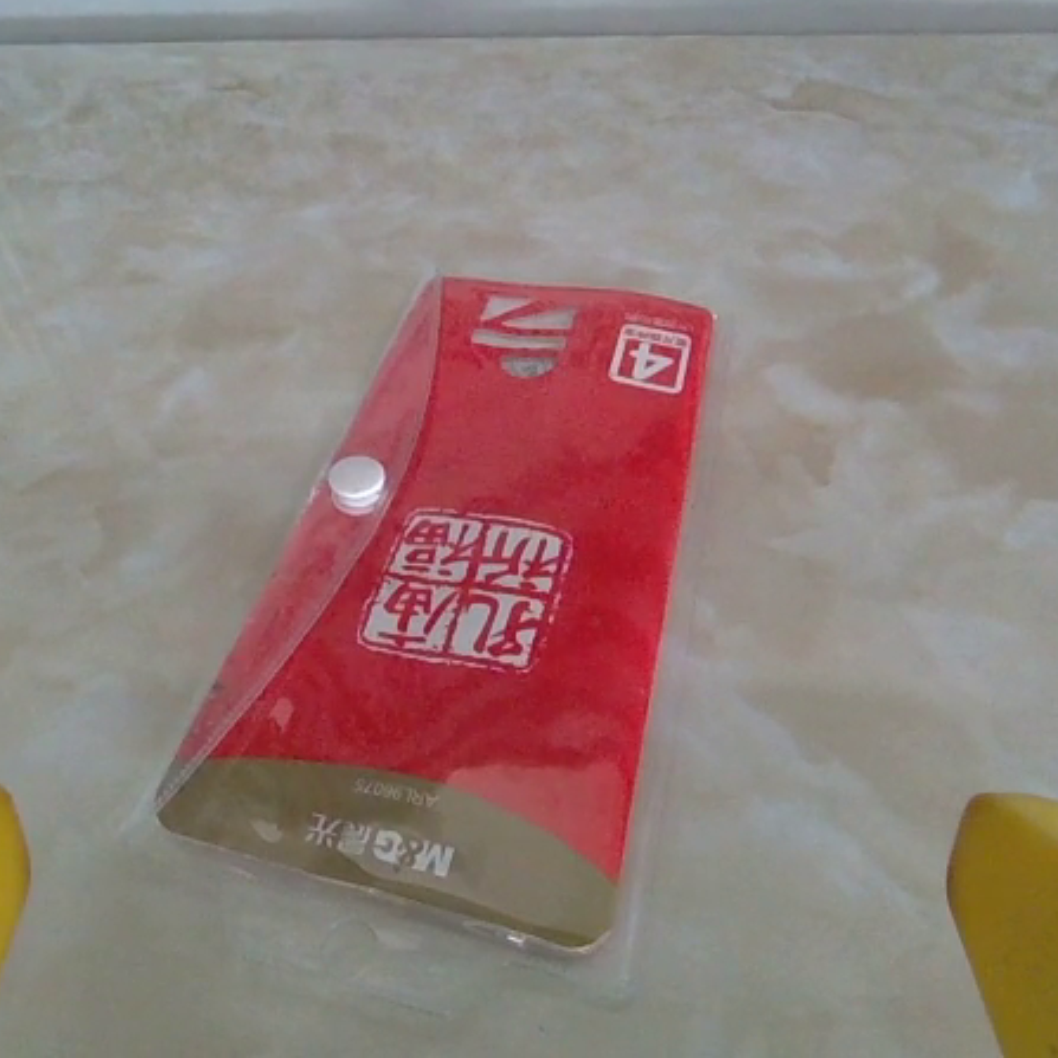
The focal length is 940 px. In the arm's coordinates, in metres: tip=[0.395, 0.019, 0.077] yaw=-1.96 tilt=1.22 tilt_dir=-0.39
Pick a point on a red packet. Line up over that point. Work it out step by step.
Red packet: at (422, 720)
Going straight down, the gripper lands at: (486, 1022)
Gap right in the picture ≈ -0.011 m
Gap up in the picture ≈ 0.046 m
Picture right, in the arm's axes = (cos(yaw), sin(yaw)) = (cos(-1.96), sin(-1.96)) = (-0.379, -0.925)
Picture up, in the arm's axes = (-sin(yaw), cos(yaw)) = (0.925, -0.379)
Move = gap right * picture right + gap up * picture up = -0.011 * (-0.379, -0.925) + 0.046 * (0.925, -0.379) = (0.047, -0.007) m
Target = tip + move = (0.395, 0.019) + (0.047, -0.007) = (0.442, 0.012) m
Distance to move = sqrt(0.047^2 + (-0.007)^2) = 0.048 m
Already lined up (within 0.02 m)? 0.048 >= 0.02, so no
